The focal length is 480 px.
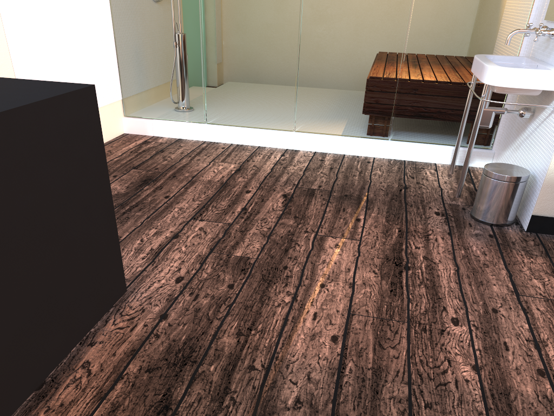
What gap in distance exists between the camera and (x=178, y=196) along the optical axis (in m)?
2.67

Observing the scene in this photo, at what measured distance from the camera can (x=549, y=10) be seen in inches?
101

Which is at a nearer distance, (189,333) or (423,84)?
(189,333)

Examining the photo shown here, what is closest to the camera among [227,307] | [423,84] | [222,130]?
[227,307]

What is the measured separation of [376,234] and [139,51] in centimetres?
230

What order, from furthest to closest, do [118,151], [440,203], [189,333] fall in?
[118,151], [440,203], [189,333]

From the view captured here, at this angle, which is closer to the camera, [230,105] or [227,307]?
[227,307]

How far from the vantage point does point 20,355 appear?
1.30 metres

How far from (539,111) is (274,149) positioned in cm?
173

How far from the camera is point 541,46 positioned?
2654mm

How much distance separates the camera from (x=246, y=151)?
3.48 m

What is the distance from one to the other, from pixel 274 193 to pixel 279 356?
1.37 meters

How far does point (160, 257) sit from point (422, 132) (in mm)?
2110

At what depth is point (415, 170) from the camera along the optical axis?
322 centimetres

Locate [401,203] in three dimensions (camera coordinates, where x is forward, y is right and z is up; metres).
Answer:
(2.70, 0.70, 0.13)

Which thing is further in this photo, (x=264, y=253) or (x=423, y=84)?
(x=423, y=84)

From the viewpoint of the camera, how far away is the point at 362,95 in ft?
10.8

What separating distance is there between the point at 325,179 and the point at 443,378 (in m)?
1.72

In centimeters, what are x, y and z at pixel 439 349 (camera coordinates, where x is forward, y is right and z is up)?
(160, 54, -41)

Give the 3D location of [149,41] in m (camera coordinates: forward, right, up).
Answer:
(3.45, -0.92, 1.33)

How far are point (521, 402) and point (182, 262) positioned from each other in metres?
1.33

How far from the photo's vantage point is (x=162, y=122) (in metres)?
3.69

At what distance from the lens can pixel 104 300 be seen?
5.52 feet
